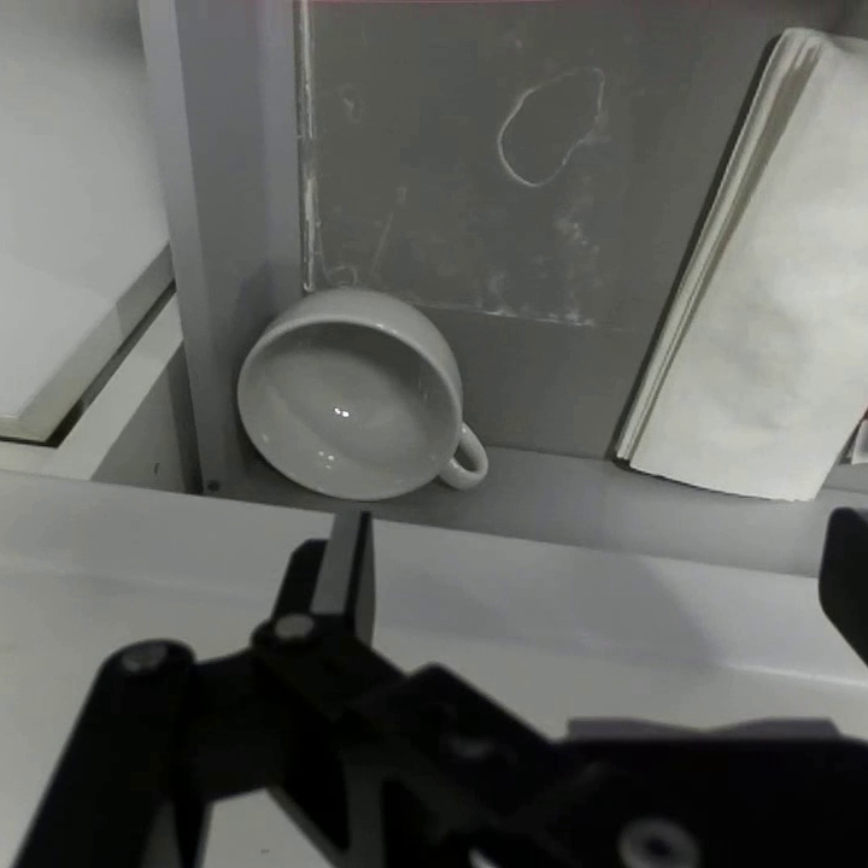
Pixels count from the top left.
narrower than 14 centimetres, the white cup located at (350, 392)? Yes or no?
yes
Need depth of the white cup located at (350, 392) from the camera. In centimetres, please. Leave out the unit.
38.6
